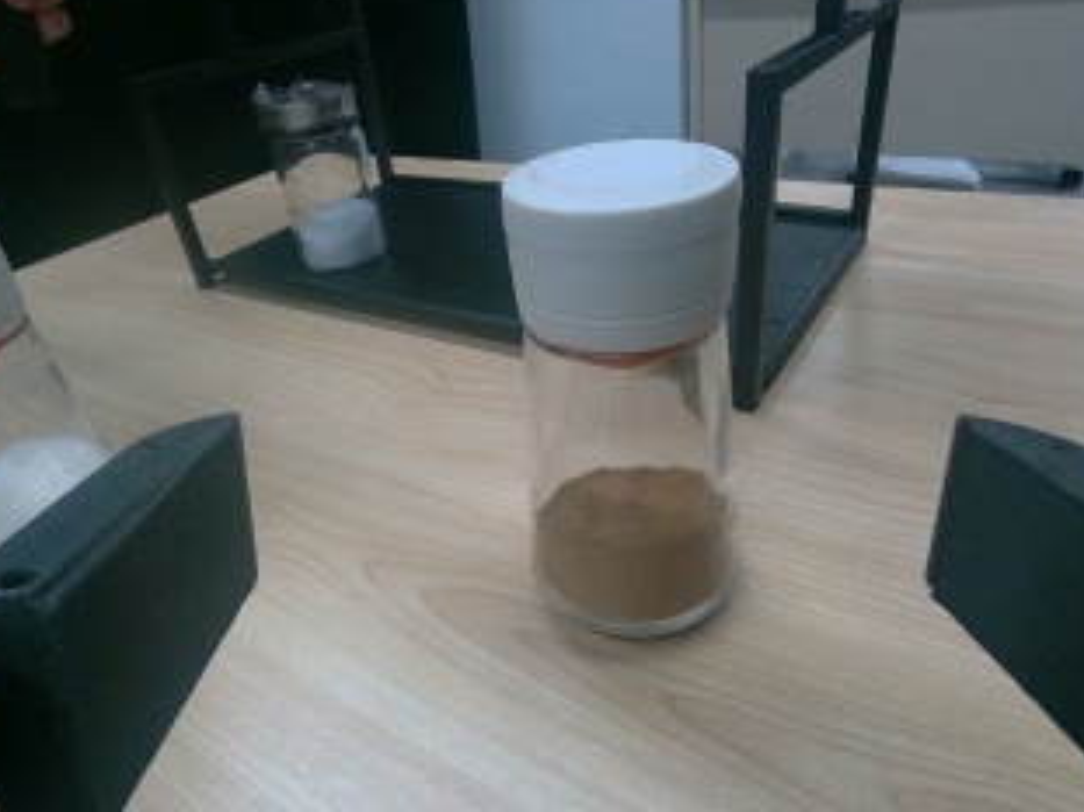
**Ignore everything else; how wide is the jar @ (622, 207)? I need it in centimetres. Leave out the unit.**
5.6

**How about the shaker @ (304, 109), does it exceed 3 centimeters across? Answer yes or no.**
Yes

**What is the longest measurement of the shaker @ (304, 109)? I need it in centimetres. Leave out the unit.**
11.5

**What's the range from the camera to the jar @ (622, 207)? I need it in centimetres. Leave out the unit.**
17.3

**Measure the jar @ (622, 207) for me, longest side. I need it in centimetres. Leave out the unit.**
14.9

